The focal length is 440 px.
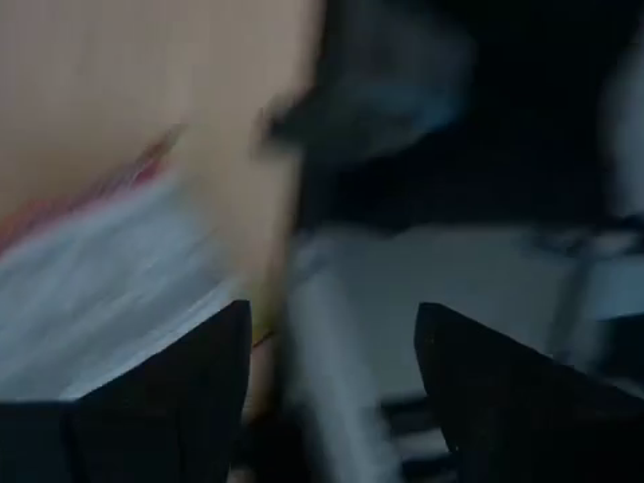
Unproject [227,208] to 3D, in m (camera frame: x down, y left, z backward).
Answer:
(-0.018, 0.052, -0.235)

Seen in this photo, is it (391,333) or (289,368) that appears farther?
(391,333)

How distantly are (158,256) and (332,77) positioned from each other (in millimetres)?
142

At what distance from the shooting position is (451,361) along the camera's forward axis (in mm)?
85

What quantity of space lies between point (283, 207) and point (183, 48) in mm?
97

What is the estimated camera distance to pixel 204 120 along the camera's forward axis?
0.219m

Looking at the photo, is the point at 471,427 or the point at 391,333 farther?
the point at 391,333

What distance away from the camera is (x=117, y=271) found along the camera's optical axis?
8.14 inches

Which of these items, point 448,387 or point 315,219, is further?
point 315,219

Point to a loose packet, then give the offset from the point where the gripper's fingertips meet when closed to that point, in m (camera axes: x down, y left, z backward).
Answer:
[40,290], offset (0.002, 0.131, -0.078)

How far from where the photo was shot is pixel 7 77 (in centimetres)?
17.0

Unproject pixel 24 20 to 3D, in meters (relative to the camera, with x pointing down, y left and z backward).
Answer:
(-0.091, 0.122, -0.170)

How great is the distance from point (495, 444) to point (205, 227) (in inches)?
7.36

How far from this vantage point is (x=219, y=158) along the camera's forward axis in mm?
227

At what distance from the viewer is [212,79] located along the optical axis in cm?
21.8

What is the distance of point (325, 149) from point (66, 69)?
139mm

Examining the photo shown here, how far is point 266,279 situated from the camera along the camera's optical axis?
0.255 m

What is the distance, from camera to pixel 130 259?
0.210 metres
